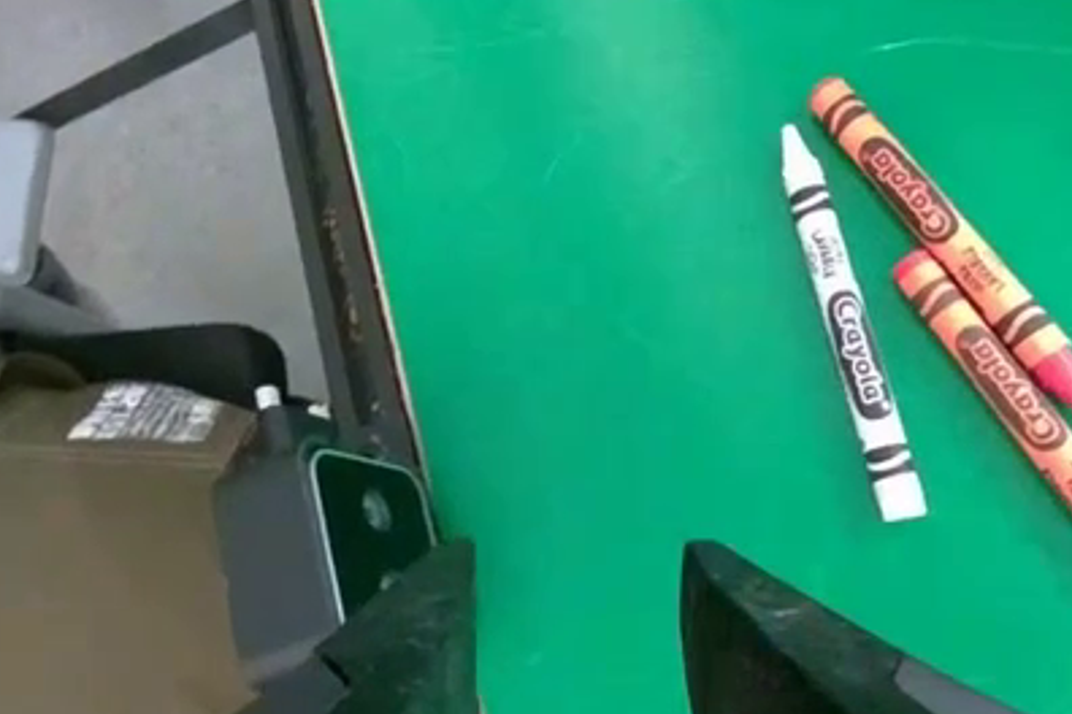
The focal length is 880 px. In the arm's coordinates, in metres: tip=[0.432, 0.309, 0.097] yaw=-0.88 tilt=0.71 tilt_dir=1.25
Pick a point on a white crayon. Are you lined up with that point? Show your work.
White crayon: at (848, 325)
Going straight down, the gripper lands at: (729, 611)
Gap right in the picture ≈ 0.028 m
Gap up in the picture ≈ 0.060 m
Picture right, in the arm's axes = (cos(yaw), sin(yaw)) = (cos(-0.88), sin(-0.88)) = (0.637, -0.771)
Picture up, in the arm's axes = (-sin(yaw), cos(yaw)) = (0.771, 0.637)
Move = gap right × picture right + gap up × picture up = 0.028 × (0.637, -0.771) + 0.060 × (0.771, 0.637) = (0.064, 0.017) m
Target = tip + move = (0.432, 0.309) + (0.064, 0.017) = (0.496, 0.326) m
Distance to move = √(0.064² + 0.017²) = 0.066 m
Lined up (within 0.02 m)? 0.066 ≥ 0.02, so no
